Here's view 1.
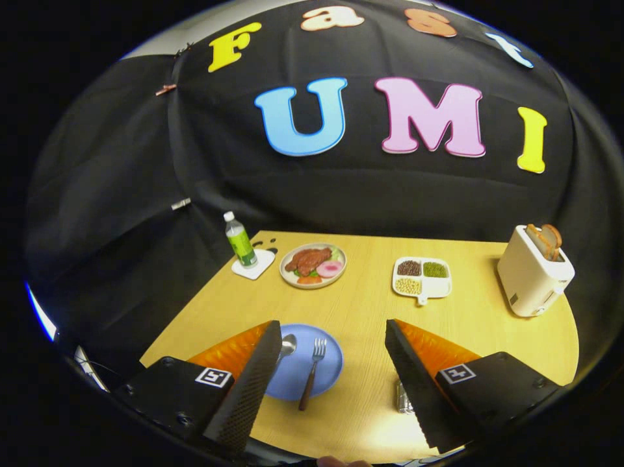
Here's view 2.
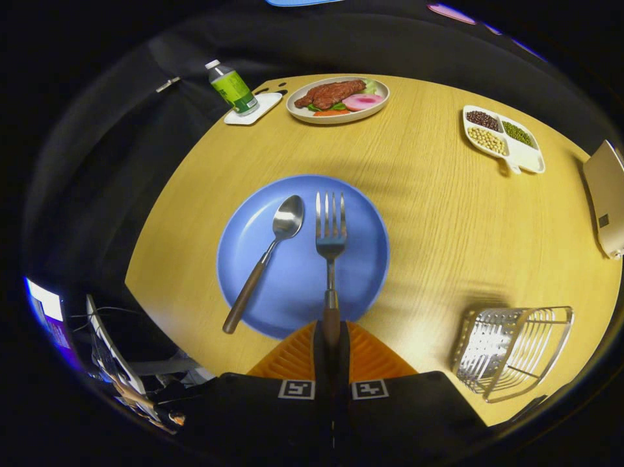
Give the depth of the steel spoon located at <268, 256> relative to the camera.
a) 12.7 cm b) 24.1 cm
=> b
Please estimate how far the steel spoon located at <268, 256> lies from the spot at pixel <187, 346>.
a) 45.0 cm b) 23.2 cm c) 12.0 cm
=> b
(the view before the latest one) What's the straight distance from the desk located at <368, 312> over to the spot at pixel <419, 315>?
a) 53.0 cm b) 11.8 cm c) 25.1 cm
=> b
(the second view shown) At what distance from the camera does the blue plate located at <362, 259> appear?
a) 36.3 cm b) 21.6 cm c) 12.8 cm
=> b
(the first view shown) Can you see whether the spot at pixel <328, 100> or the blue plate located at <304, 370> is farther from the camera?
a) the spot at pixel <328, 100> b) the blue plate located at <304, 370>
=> a
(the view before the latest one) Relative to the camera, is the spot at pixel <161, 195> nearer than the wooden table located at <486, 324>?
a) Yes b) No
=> b
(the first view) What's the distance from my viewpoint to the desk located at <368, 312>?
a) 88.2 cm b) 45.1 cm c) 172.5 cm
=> b
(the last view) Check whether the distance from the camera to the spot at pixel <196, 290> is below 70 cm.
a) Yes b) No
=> a
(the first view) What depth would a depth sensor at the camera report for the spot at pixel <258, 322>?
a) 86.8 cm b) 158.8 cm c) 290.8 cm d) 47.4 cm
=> d
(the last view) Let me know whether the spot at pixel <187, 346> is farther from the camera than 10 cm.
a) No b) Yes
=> b
